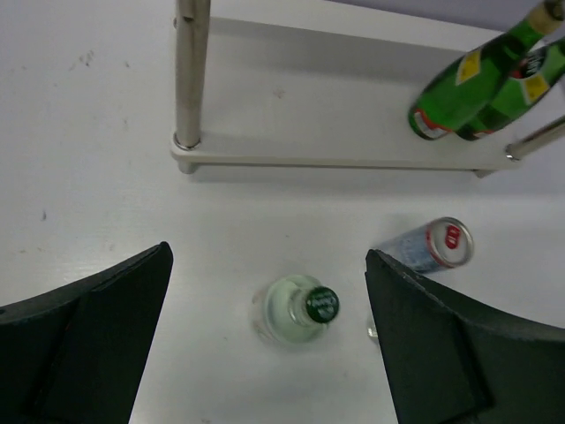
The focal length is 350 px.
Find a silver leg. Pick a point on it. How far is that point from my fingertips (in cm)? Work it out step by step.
Where the fingertips would meet: pixel (267, 255), depth ≈ 14.9 cm
Silver leg: pixel (190, 71), depth ≈ 26.5 cm
Forward = object depth − fingertip depth = 26.5 − 14.9 = 11.6 cm
Right of the fingertips ≈ -6.4 cm
Down from the fingertips ≈ -12.7 cm
Distance = √(forward² + right² + down²) = √(11.6² + (-6.4)² + (-12.7)²) = 18.4 cm
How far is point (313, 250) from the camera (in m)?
0.44
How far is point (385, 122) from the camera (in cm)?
45.5
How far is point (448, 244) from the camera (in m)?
0.34
